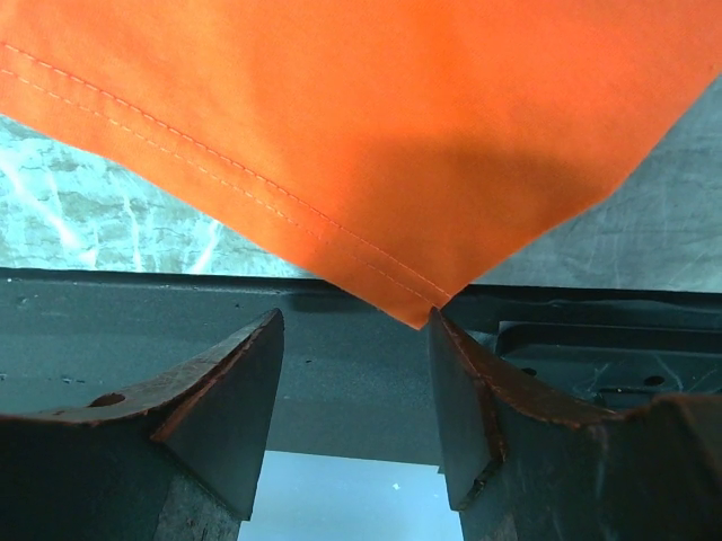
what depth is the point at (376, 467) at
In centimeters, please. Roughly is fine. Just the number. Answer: 23
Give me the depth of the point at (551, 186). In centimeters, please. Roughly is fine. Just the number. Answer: 11
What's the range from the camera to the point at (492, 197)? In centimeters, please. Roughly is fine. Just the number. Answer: 12
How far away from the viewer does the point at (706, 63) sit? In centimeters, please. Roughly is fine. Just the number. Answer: 9
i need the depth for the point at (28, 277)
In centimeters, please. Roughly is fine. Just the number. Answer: 17
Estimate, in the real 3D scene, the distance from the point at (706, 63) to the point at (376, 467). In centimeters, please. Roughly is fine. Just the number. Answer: 21
